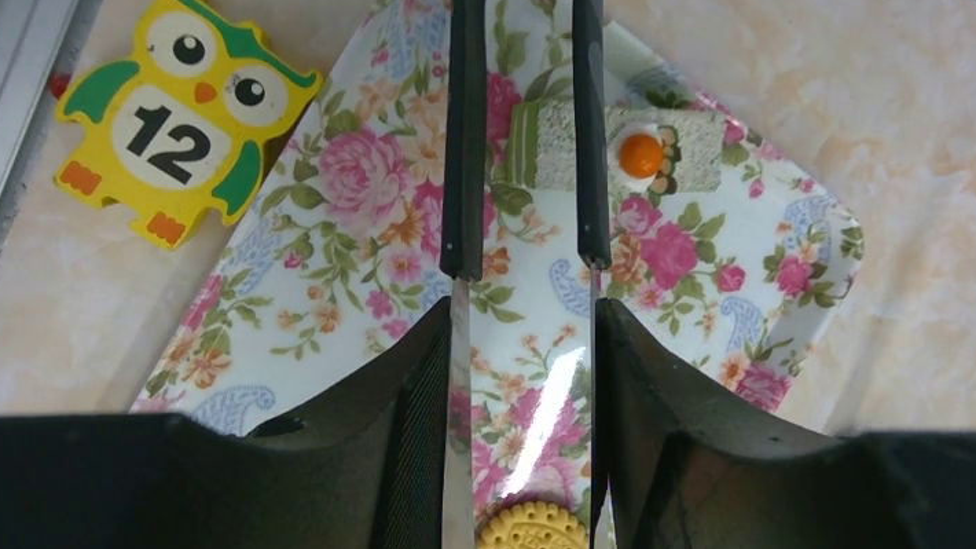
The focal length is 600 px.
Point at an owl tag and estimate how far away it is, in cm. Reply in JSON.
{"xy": [178, 108], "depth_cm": 16.8}
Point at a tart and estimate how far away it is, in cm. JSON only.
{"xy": [529, 537], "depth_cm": 22.8}
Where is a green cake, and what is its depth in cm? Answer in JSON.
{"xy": [624, 154], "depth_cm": 17.7}
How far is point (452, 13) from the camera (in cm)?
12.7
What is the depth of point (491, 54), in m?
0.201
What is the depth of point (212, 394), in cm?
19.7
